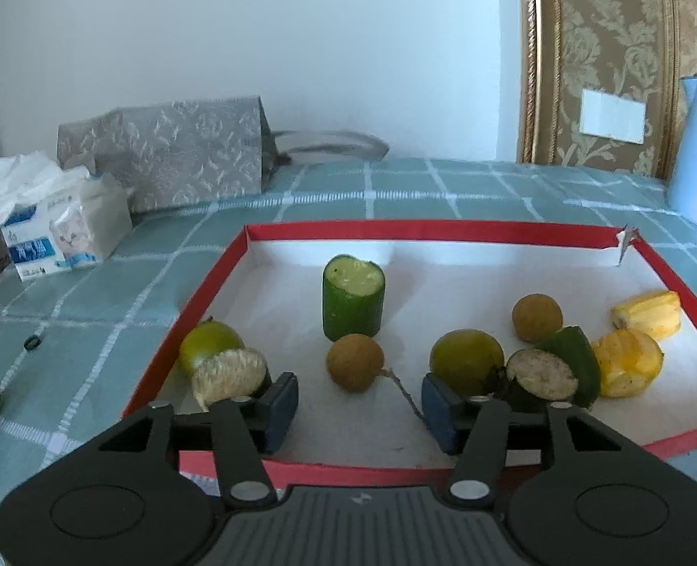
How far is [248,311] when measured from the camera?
23.7 centimetres

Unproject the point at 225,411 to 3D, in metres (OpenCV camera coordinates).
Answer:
(-0.033, 0.034, 0.093)

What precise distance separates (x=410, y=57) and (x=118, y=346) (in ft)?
2.172

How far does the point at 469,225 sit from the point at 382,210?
12.8cm

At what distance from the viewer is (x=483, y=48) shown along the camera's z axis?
1.921ft

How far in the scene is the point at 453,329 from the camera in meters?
0.214

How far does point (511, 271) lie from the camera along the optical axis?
26.0 centimetres

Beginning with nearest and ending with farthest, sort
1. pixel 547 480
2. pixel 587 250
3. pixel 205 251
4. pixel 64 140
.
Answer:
pixel 547 480
pixel 587 250
pixel 205 251
pixel 64 140

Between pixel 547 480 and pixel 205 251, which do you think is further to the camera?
pixel 205 251

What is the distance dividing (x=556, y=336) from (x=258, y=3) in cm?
72.2

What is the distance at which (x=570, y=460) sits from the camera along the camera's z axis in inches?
2.39

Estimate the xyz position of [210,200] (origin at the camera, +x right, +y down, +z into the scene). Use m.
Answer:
(-0.161, -0.097, 0.410)

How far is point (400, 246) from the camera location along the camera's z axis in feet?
0.899

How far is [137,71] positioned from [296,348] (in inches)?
28.93

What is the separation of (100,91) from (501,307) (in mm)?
860

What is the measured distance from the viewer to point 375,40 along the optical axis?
1.926 feet

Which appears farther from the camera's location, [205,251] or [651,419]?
[205,251]

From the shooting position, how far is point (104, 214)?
324 millimetres

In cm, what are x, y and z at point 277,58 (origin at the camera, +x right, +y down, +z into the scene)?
(-13.6, -42.1, 60.3)

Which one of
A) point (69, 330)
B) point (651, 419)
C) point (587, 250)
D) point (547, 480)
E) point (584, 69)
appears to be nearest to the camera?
point (547, 480)

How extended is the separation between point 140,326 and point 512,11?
730mm

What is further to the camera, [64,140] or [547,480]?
[64,140]

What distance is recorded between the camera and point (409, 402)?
0.561 ft
